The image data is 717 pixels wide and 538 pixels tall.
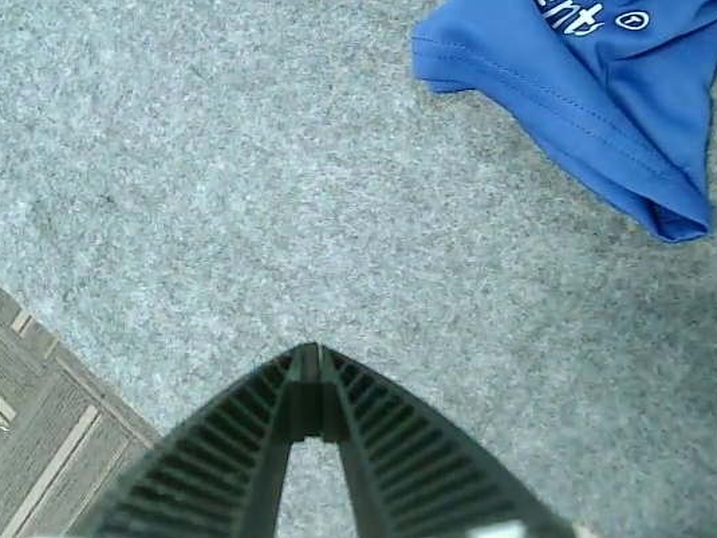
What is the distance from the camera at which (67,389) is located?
43.23 inches

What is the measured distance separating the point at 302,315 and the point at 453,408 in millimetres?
82

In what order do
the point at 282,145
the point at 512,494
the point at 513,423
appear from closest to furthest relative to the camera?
the point at 512,494 < the point at 513,423 < the point at 282,145

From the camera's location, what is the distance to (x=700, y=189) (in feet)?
0.79

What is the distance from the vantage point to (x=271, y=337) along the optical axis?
29.3 cm

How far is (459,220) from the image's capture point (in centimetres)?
27.2

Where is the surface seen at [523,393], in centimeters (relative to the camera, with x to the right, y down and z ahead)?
(7.0, 5.3, 25.9)

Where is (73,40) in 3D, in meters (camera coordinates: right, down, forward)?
(-0.158, -0.127, 0.334)

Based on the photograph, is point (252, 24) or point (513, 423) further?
point (252, 24)

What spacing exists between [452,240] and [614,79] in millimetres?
93

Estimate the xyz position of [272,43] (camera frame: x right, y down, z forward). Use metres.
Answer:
(-0.043, -0.113, 0.303)

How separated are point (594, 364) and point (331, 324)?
0.380 ft

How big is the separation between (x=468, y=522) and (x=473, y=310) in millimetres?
189

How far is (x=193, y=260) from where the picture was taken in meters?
0.31

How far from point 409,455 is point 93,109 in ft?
0.99

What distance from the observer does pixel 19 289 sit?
331mm

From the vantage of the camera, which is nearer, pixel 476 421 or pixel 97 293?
pixel 476 421

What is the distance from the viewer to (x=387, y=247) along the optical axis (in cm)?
28.0

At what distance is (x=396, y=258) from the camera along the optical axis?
279 millimetres

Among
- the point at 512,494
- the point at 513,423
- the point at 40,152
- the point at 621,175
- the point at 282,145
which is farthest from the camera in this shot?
the point at 40,152

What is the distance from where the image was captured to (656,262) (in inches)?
9.83

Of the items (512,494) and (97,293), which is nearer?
(512,494)

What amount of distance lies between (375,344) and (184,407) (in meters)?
0.10
